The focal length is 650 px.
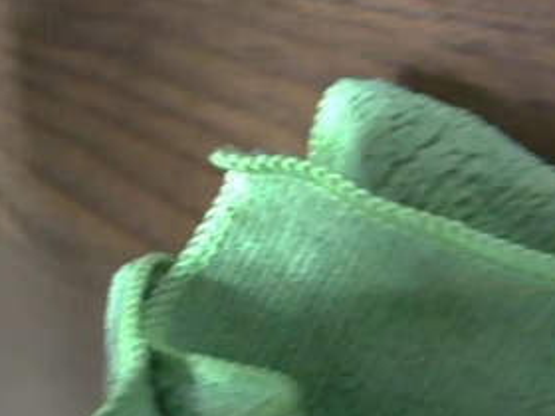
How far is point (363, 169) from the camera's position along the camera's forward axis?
146mm

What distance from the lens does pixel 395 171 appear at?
0.145 m

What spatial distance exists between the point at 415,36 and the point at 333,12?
24mm

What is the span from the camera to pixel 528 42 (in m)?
0.161

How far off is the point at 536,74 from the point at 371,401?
0.271 feet

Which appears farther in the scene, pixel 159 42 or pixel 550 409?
pixel 159 42

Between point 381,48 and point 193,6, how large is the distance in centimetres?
6.4

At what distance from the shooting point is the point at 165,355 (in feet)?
0.390

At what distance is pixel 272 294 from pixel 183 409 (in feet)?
0.107

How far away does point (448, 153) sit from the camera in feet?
0.469

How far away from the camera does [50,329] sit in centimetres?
20.4

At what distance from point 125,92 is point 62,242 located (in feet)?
0.179

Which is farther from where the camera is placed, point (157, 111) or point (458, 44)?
point (157, 111)

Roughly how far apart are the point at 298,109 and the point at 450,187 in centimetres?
5.4

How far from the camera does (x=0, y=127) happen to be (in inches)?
9.17

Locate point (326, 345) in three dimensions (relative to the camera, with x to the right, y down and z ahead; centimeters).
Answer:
(1.0, 2.9, 13.7)

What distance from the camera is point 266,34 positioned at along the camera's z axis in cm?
19.1

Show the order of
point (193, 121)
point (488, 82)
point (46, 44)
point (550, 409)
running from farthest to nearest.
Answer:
point (46, 44) → point (193, 121) → point (488, 82) → point (550, 409)

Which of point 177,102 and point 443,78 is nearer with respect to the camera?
point 443,78

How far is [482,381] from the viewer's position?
0.443ft

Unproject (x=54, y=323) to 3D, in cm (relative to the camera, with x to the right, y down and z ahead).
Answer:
(-7.4, 3.8, 20.4)

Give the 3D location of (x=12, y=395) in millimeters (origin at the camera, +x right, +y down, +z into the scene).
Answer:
(-90, 64, 205)

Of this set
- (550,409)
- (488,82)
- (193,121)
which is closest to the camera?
(550,409)
